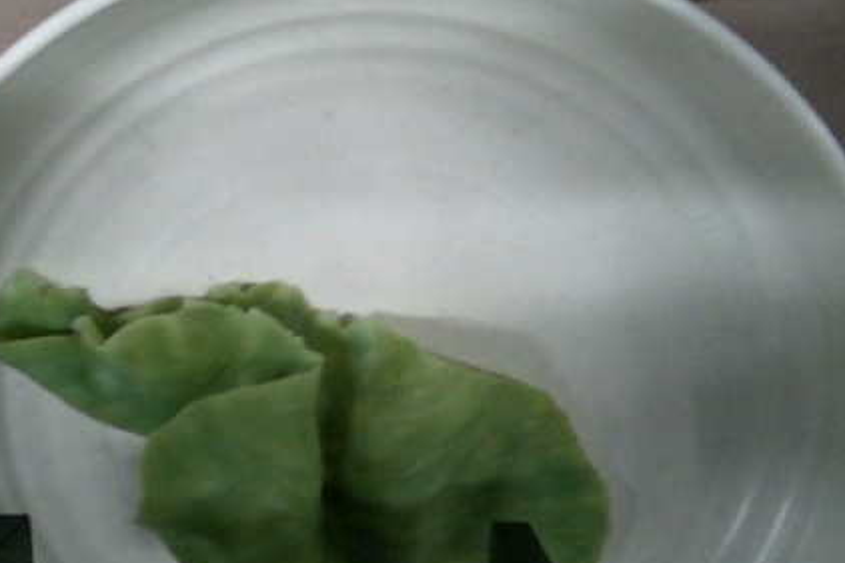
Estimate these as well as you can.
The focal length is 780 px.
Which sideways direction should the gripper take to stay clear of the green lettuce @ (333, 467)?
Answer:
left
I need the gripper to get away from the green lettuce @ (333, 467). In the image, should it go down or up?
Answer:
down
